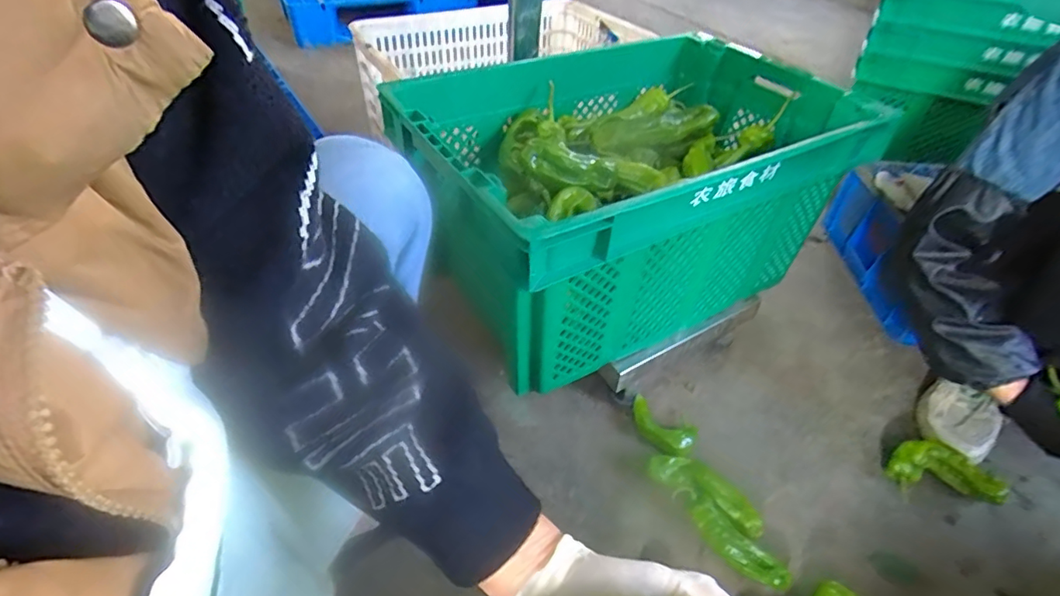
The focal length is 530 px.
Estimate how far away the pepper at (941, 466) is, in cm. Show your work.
Endpoints: (885, 465), (1009, 486)
True size ≈ 17.8 cm
Apparent size = √((1009 − 885)² + (486 − 465)²) = 126 px
Distance from the camera = focal length × true size ÷ apparent size = 530 × 17.8 ÷ 126 = 74.9 cm
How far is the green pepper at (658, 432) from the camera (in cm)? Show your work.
Endpoints: (631, 407), (695, 444)
True size ≈ 10.7 cm
Apparent size = √((695 − 631)² + (444 − 407)²) = 74 px
Distance from the camera = focal length × true size ÷ apparent size = 530 × 10.7 ÷ 74 = 76.6 cm
